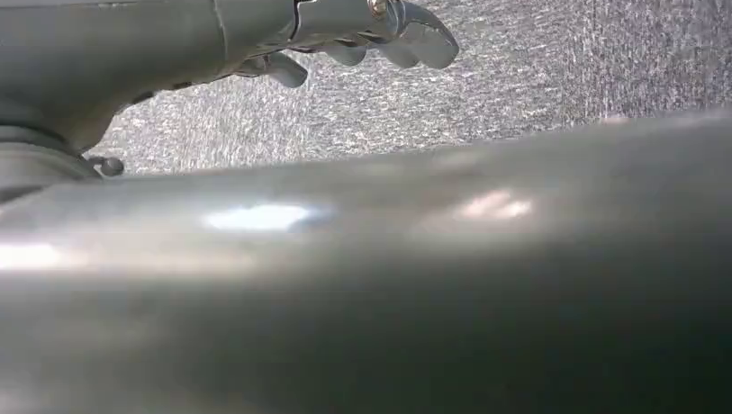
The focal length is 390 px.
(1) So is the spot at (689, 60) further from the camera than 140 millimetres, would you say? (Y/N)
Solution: Y
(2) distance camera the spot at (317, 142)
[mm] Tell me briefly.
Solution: Approximately 514 millimetres.
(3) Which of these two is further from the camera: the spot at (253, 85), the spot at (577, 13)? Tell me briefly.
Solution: The spot at (253, 85), by depth.
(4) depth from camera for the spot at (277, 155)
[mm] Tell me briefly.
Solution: Estimated at 542 millimetres.
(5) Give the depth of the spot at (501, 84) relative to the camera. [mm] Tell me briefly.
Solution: Estimated at 409 millimetres.
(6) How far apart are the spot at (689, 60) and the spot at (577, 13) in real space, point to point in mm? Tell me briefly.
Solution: The distance is about 110 millimetres.
